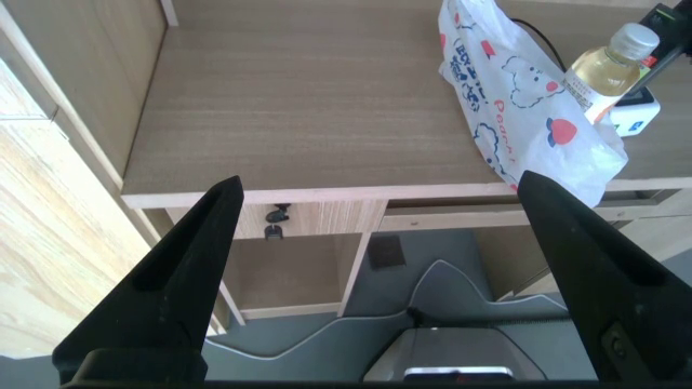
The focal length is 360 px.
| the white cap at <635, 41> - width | 3.8 cm |
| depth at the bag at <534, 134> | 37.4 cm |
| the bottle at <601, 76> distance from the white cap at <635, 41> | 4.1 cm |
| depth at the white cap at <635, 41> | 36.1 cm |
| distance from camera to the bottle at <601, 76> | 38.9 cm |
